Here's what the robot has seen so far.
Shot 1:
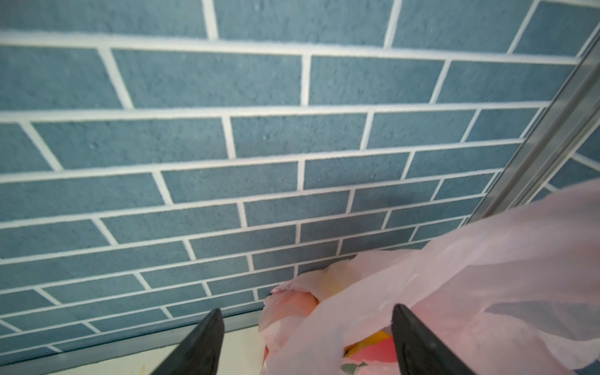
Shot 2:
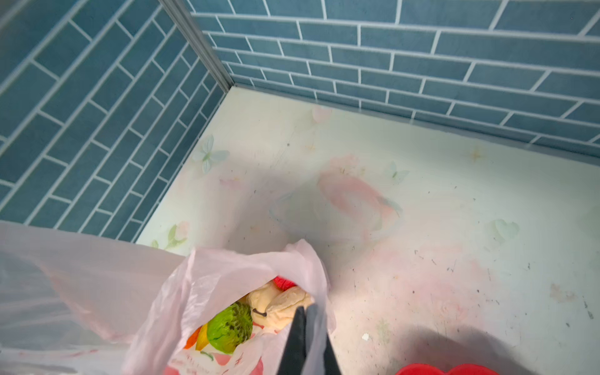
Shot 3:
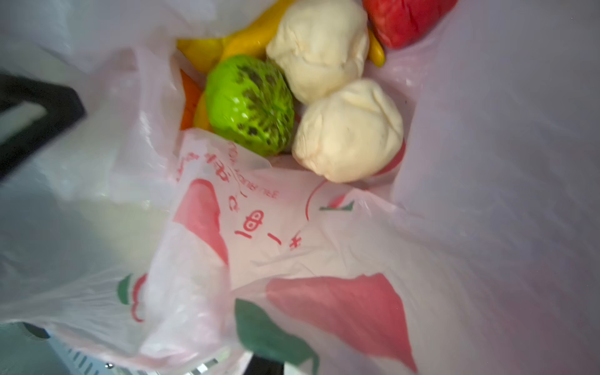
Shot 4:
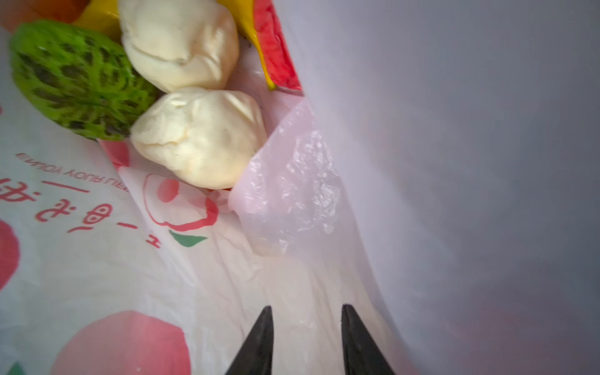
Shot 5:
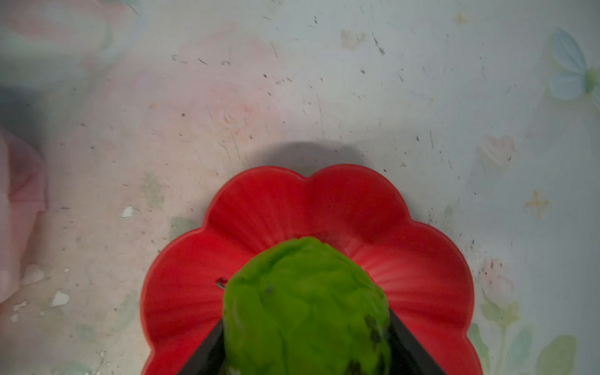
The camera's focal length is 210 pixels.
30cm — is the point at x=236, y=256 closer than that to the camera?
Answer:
Yes
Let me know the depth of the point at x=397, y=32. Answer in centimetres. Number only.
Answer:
24.3
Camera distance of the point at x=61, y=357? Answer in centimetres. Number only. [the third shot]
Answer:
25.4
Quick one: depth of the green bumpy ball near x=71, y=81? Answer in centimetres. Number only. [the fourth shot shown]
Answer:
12.8
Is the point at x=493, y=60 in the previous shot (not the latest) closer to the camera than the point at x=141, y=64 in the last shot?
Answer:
Yes
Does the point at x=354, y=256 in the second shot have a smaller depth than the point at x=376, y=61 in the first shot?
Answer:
No
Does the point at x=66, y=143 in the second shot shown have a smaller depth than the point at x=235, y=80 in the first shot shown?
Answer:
No
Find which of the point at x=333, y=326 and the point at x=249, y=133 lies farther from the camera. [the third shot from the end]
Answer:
point at x=249, y=133
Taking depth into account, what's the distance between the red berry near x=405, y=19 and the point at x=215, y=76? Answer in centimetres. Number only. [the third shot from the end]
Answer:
13.9
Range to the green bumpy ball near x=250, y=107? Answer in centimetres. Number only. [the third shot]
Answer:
14.2
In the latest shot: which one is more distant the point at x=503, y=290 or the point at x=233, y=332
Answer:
point at x=503, y=290
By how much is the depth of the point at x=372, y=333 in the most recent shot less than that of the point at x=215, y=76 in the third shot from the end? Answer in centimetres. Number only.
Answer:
7.6
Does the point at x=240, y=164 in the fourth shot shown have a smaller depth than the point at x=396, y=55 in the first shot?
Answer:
Yes
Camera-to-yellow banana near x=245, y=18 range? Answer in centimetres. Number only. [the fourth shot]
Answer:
15.9
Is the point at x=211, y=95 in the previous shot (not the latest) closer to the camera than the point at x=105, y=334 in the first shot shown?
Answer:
Yes
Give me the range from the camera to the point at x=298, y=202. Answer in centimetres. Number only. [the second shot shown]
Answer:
46.7
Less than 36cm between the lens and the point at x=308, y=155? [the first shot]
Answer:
Yes
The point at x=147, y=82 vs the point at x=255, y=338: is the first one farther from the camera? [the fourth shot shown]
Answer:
Yes
